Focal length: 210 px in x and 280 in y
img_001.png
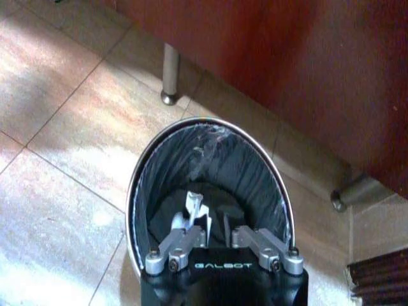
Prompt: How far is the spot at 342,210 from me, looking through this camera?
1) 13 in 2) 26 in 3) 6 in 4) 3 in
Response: 2) 26 in

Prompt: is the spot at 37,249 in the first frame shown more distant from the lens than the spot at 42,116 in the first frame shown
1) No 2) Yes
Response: 1) No

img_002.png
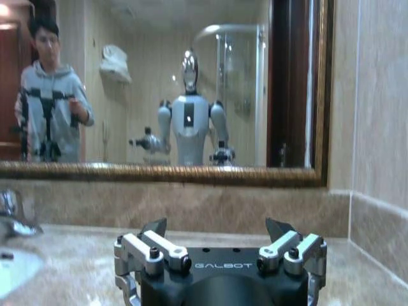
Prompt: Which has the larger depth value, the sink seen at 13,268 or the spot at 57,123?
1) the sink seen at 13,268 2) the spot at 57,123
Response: 2) the spot at 57,123

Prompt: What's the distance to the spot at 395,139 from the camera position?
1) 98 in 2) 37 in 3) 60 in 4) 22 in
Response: 4) 22 in

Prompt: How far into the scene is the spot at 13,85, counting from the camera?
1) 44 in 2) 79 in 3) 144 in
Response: 2) 79 in

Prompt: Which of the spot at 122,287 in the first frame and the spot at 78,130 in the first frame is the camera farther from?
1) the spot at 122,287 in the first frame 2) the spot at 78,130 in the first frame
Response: 2) the spot at 78,130 in the first frame

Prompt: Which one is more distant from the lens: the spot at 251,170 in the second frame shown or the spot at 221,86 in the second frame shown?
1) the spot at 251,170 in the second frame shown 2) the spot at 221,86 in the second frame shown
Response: 2) the spot at 221,86 in the second frame shown

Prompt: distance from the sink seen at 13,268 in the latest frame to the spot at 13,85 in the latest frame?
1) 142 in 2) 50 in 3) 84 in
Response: 3) 84 in

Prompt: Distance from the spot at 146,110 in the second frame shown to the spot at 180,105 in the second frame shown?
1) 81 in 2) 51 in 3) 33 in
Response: 2) 51 in

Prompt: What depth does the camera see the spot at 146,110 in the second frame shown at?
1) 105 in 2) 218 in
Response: 1) 105 in

